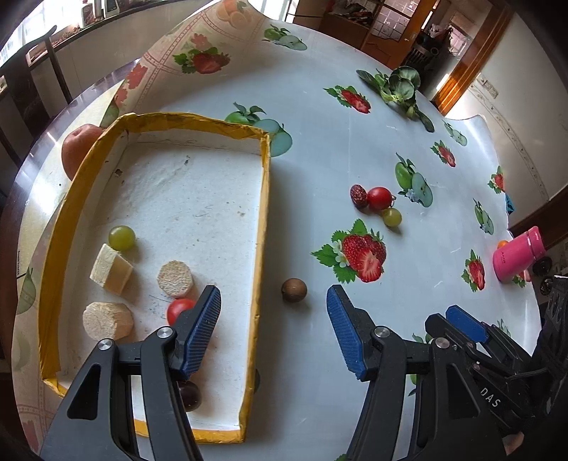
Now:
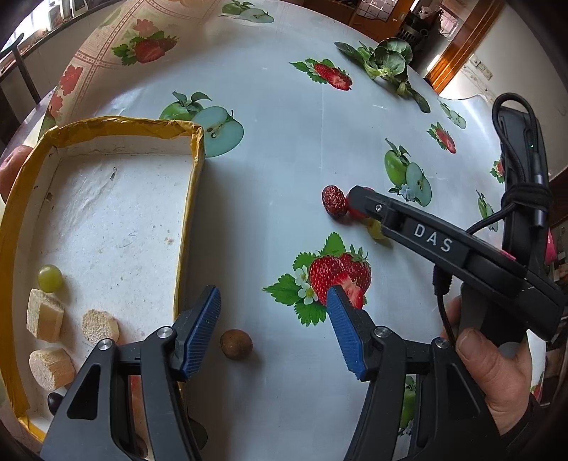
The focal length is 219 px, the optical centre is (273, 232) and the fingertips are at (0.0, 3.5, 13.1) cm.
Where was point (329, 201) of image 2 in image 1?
[356, 195]
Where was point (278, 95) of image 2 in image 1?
[316, 115]
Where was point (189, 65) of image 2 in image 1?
[243, 81]
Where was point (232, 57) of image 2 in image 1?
[278, 80]
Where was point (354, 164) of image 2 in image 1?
[373, 171]
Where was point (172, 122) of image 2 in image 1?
[244, 127]
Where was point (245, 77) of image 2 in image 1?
[290, 98]
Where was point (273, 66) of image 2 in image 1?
[311, 90]
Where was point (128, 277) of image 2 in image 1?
[204, 239]
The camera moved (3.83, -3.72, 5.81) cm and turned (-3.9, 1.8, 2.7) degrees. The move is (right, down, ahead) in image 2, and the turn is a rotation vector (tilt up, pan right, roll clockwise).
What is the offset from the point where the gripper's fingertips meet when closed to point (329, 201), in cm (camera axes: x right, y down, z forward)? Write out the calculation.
Match in image 1: (356, 195)
Lens distortion: too large to triangulate
Depth by eye ≈ 18.1 cm
Right of the camera ≈ 4.8 cm
Down from the camera ≈ -2.7 cm
From the fingertips = (right, down, depth) - fingertips = (4.8, -2.7, 18.1) - (0.0, 3.5, 13.1) = (4.8, -6.2, 5.0) cm
If I closed now, would that point be between the fingertips? no
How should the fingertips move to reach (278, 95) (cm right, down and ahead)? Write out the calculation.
Match in image 1: (316, 115)
Lens distortion: too large to triangulate
Depth by eye ≈ 20.6 cm
Right of the camera ≈ 0.5 cm
Down from the camera ≈ -15.1 cm
From the fingertips = (right, down, depth) - fingertips = (0.5, -15.1, 20.6) - (0.0, 3.5, 13.1) = (0.5, -18.6, 7.5) cm
If I closed now, would that point be between the fingertips? no
